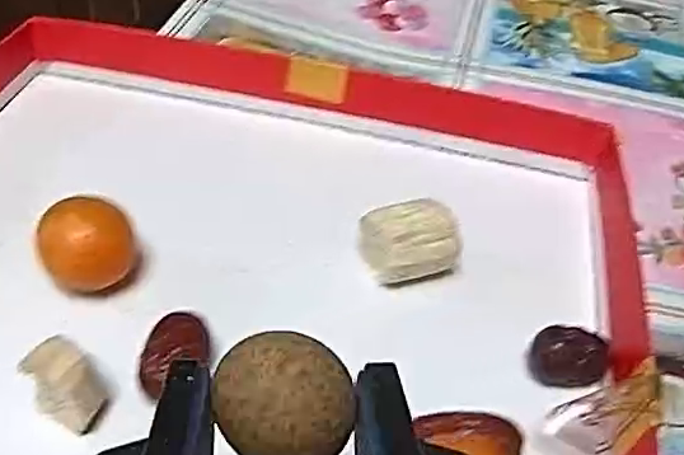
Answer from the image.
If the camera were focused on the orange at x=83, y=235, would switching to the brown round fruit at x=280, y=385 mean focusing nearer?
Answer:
Yes.
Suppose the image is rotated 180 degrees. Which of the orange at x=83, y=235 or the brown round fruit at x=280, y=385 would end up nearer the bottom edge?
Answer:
The orange.
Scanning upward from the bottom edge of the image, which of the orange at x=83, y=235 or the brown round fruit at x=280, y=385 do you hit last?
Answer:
The orange.
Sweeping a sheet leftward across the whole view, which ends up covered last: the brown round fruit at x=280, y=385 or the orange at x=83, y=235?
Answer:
The orange.
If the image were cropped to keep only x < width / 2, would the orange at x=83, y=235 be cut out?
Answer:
No.
